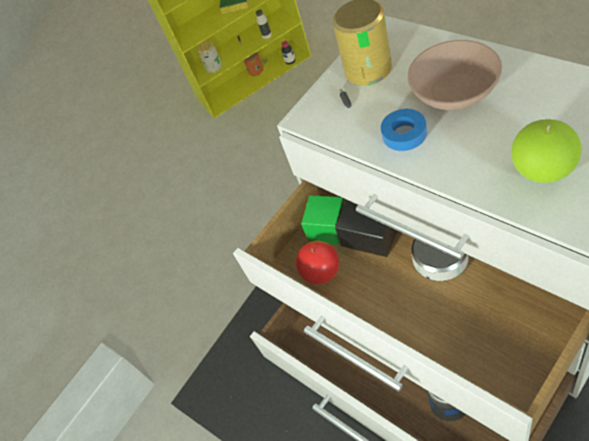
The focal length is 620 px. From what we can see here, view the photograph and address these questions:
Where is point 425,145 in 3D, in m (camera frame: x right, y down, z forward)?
(0.182, -0.104, 0.878)

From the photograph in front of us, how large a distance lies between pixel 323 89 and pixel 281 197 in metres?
1.458

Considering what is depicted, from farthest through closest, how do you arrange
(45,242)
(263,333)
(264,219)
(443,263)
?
(45,242)
(264,219)
(263,333)
(443,263)

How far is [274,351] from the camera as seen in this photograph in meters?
1.118

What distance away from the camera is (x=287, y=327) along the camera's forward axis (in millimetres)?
1229

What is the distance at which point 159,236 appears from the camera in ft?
8.139

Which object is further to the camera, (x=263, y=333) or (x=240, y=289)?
(x=240, y=289)

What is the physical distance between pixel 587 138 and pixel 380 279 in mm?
366

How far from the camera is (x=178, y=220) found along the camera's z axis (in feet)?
8.215

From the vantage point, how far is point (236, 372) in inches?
48.33

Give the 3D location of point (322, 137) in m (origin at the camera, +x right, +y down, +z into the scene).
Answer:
(0.042, -0.124, 0.935)

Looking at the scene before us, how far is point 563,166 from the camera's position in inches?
29.54

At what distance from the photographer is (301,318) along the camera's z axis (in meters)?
1.251

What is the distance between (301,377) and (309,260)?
0.861ft

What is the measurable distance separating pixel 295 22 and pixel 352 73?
6.185 ft

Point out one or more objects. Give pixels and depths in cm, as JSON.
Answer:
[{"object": "cube", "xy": [322, 219], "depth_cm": 103.8}, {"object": "can", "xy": [363, 41], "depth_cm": 90.0}, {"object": "bowl", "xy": [455, 73], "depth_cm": 93.6}]

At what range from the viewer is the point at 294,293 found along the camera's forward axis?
949 mm

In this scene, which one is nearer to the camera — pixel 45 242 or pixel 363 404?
pixel 363 404
